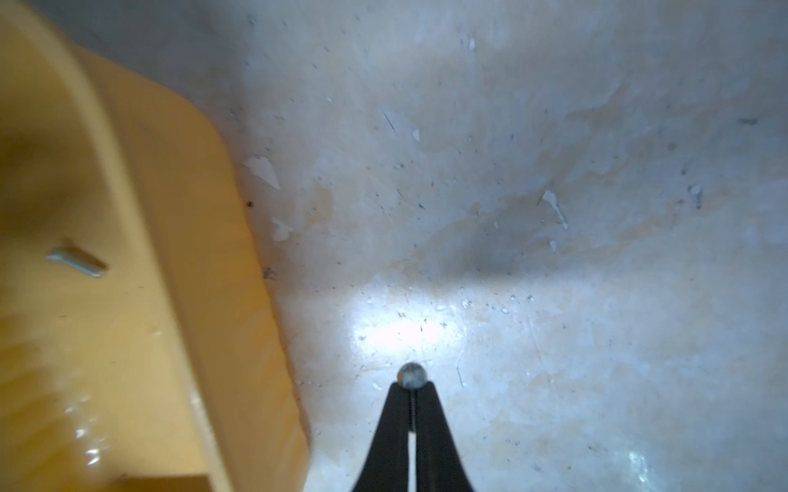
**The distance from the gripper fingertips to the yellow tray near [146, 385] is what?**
0.166 m.

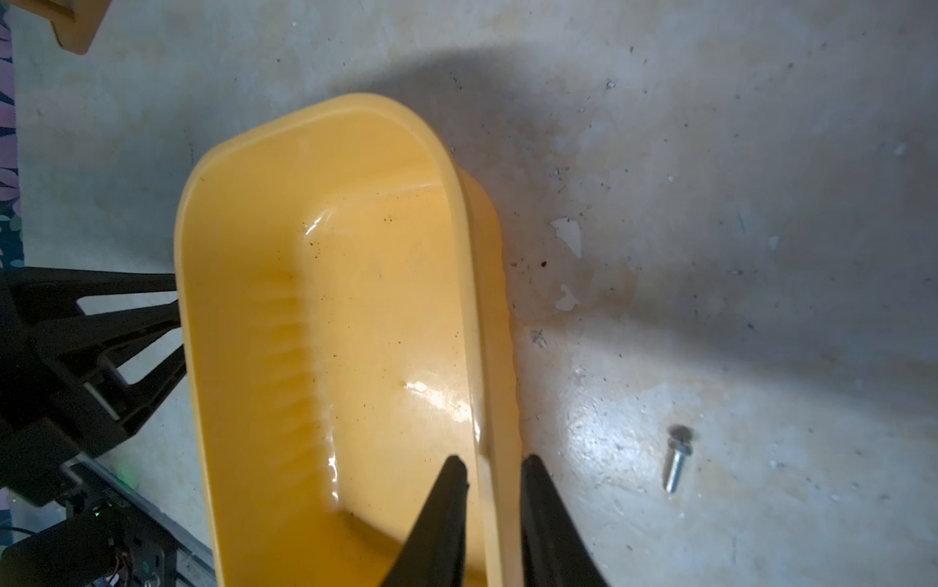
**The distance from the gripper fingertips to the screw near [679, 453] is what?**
0.101 m.

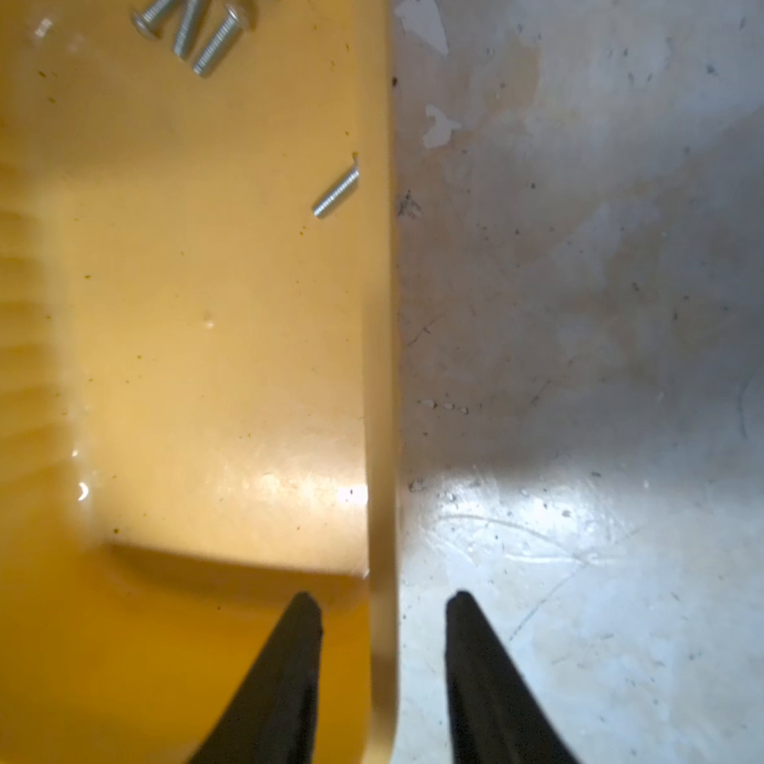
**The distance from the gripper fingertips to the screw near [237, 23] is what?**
0.164 m.

